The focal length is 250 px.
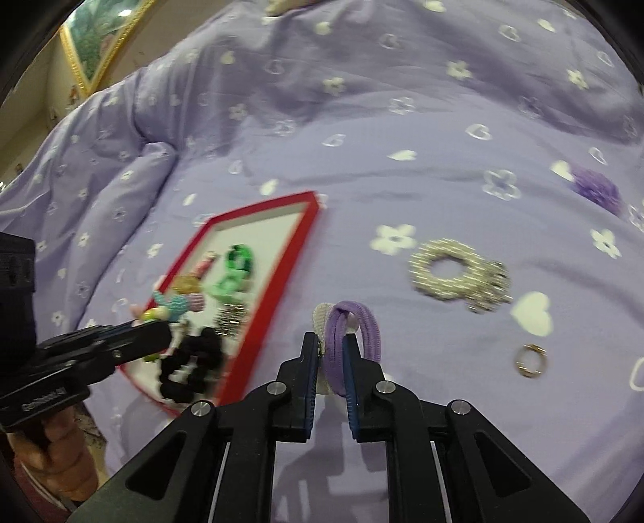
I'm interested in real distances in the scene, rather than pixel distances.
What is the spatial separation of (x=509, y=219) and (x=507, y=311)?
103 millimetres

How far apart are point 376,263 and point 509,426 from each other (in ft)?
0.578

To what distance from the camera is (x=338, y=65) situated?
1.192 feet

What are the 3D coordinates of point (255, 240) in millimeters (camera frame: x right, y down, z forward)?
(-99, -49, 329)

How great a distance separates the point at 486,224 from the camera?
202 mm

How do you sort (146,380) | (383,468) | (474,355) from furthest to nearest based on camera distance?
1. (146,380)
2. (474,355)
3. (383,468)

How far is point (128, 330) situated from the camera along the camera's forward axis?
10.9 centimetres

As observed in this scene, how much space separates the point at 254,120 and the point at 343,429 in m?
0.592

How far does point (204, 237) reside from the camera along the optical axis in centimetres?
38.2

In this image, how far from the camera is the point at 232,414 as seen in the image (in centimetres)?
6.9

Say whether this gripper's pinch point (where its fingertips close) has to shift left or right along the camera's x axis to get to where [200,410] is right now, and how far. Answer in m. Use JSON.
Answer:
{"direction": "left", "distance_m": 0.042}

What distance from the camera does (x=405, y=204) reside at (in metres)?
0.258

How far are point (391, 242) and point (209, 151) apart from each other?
581mm

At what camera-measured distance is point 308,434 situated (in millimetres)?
66

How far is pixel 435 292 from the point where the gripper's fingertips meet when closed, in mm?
99

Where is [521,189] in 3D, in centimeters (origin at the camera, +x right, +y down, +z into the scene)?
(21.7, -9.7, 20.3)

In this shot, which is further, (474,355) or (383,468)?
(474,355)

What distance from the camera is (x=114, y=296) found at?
0.402 metres

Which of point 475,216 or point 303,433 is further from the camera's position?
point 475,216

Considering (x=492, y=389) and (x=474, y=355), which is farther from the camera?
(x=474, y=355)

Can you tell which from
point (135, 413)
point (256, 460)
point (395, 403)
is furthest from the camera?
point (135, 413)

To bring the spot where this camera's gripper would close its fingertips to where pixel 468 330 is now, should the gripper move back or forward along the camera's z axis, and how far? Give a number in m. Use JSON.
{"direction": "forward", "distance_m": 0.027}

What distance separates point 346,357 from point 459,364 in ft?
0.306

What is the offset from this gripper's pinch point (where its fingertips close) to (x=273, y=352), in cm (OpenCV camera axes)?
(-4.6, 2.7, 6.8)

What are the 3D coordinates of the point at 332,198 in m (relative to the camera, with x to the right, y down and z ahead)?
(0.006, -0.104, 0.320)

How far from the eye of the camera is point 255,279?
0.270 m

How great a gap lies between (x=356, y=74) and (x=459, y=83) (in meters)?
0.201
